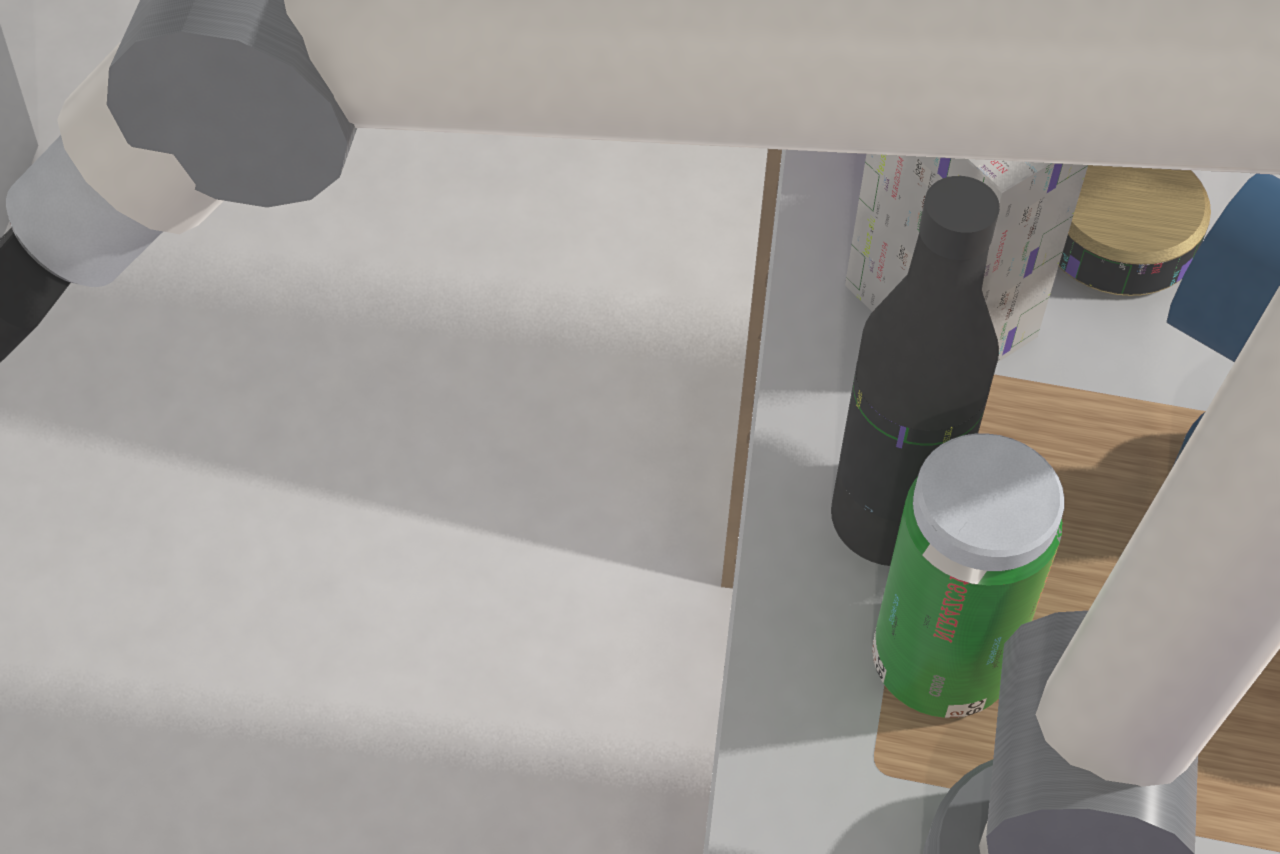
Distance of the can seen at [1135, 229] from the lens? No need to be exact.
about 109 centimetres
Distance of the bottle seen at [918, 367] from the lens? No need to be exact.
about 89 centimetres
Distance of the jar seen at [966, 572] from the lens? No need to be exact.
about 86 centimetres
